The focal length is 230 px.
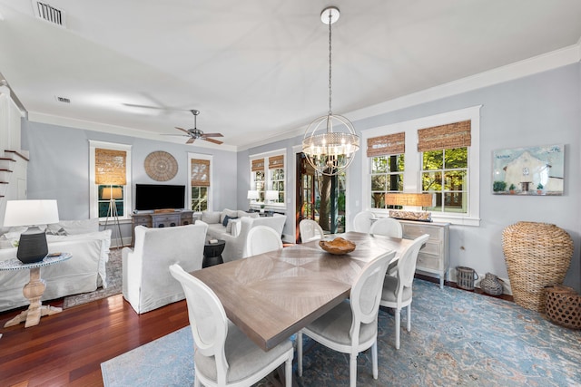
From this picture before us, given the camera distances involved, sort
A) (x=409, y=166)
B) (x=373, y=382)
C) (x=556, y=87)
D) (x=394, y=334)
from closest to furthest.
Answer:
(x=373, y=382)
(x=394, y=334)
(x=556, y=87)
(x=409, y=166)

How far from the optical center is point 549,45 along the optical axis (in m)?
2.42

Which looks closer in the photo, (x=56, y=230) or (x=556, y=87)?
(x=556, y=87)

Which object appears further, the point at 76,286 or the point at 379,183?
the point at 379,183

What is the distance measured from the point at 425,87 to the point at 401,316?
318cm

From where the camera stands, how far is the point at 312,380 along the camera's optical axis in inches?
63.2

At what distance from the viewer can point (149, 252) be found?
2.43m

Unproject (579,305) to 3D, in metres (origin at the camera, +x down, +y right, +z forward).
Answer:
(1.06, 2.72, 2.12)

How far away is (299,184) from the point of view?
5.70 meters

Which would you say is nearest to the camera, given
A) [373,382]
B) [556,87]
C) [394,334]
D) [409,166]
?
[373,382]

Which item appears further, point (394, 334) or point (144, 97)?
point (144, 97)

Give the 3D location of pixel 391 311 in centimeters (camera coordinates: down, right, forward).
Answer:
(133, 114, 253)

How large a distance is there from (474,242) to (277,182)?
4.41m

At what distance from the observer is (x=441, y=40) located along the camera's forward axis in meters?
2.31

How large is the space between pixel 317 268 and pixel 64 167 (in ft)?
19.7

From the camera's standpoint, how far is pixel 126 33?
7.23 ft

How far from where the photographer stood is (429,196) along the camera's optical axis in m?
3.19

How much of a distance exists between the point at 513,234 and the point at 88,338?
4559mm

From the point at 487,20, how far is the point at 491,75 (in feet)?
3.90

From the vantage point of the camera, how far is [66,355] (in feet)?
6.08

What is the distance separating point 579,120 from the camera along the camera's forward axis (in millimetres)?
2438

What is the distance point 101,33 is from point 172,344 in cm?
303

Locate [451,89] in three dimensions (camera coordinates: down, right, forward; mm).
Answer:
(-1501, 2317, 3242)
